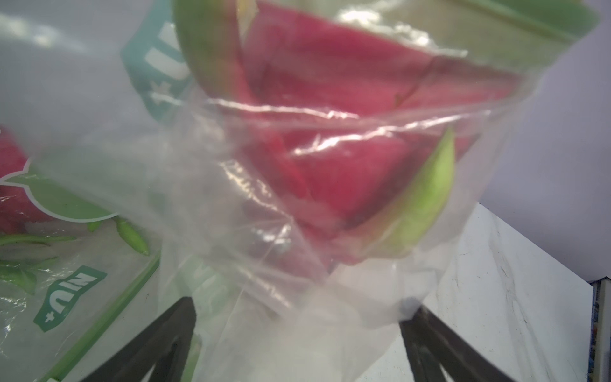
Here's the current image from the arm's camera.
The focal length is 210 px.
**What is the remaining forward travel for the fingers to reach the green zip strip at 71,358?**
0.034m

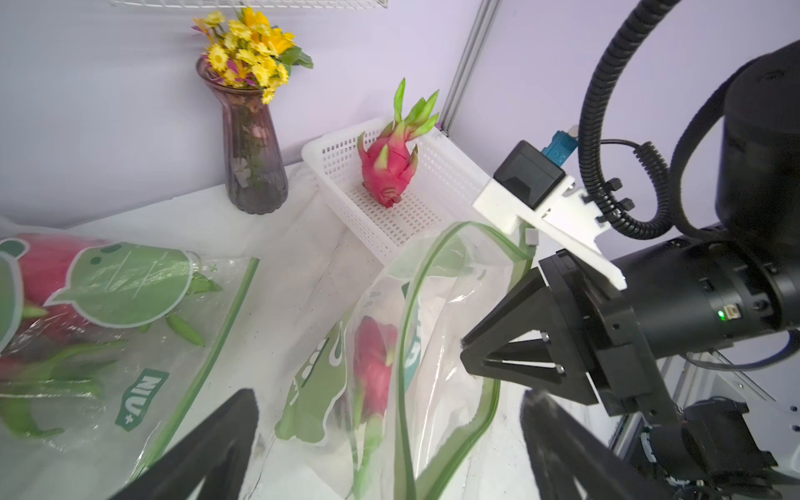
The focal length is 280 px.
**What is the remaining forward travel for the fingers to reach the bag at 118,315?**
0.182m

